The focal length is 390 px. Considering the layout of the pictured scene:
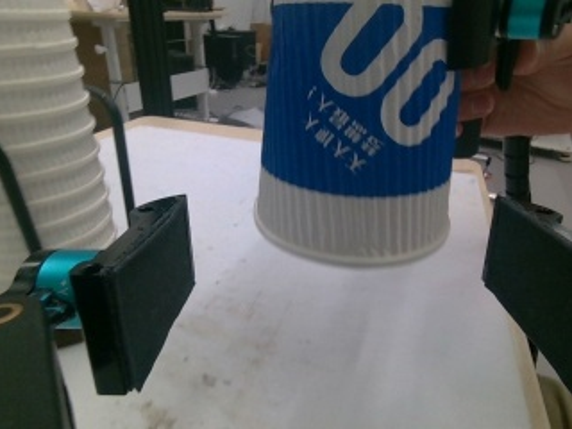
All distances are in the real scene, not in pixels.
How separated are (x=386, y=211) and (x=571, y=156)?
9.284 feet

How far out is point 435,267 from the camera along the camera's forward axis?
0.305 m

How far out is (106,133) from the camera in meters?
0.587

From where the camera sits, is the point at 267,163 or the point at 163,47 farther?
the point at 163,47

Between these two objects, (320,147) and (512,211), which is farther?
(320,147)

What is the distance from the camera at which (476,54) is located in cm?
10.5

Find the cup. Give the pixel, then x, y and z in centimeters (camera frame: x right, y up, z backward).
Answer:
[354, 134], at (2.0, 2.3, -11.0)

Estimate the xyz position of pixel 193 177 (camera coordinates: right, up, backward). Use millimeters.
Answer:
(-104, 42, -446)

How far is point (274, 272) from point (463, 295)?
13.9cm

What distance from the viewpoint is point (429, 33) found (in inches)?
3.95

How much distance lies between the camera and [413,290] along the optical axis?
0.914ft

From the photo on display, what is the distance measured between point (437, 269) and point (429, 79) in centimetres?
22.7

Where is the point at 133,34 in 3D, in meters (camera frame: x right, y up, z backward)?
(-0.489, 0.577, -1.255)

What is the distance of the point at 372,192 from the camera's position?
0.375 feet

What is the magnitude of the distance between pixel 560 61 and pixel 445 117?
0.132 metres

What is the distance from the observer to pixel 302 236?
125mm

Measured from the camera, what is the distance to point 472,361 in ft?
0.728
